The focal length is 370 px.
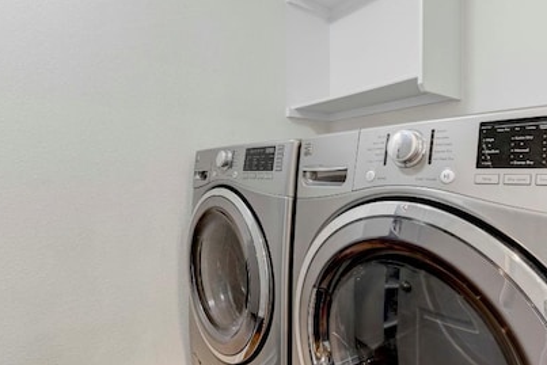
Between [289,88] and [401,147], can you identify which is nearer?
[401,147]

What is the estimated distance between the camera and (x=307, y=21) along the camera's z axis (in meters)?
1.80

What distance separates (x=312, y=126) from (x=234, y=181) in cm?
83

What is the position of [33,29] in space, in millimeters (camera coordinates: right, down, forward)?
(-764, -491, 1210)

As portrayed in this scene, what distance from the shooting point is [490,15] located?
1239 millimetres

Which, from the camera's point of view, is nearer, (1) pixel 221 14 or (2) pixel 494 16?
(2) pixel 494 16

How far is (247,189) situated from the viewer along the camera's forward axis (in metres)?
1.06

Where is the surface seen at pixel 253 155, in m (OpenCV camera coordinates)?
(-0.06, -0.08, 1.07)

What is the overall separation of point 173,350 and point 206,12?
1.36 m

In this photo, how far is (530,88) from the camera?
3.75 feet

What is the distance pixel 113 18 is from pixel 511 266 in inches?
55.8

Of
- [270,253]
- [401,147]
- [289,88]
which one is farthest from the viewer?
[289,88]

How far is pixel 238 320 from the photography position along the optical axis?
1.14 meters

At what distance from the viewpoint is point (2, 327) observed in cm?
117

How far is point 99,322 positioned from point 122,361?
176 millimetres

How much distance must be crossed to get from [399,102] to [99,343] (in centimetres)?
144

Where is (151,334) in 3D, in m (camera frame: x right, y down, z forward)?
(-0.46, 0.57, 1.42)

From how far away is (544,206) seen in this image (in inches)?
18.9

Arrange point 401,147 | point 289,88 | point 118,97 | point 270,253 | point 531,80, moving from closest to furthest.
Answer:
point 401,147 < point 270,253 < point 531,80 < point 118,97 < point 289,88

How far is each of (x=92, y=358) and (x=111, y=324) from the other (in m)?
0.12

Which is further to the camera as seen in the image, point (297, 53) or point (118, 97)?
point (297, 53)

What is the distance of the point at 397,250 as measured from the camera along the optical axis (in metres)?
0.65

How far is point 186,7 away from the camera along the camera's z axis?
58.7 inches
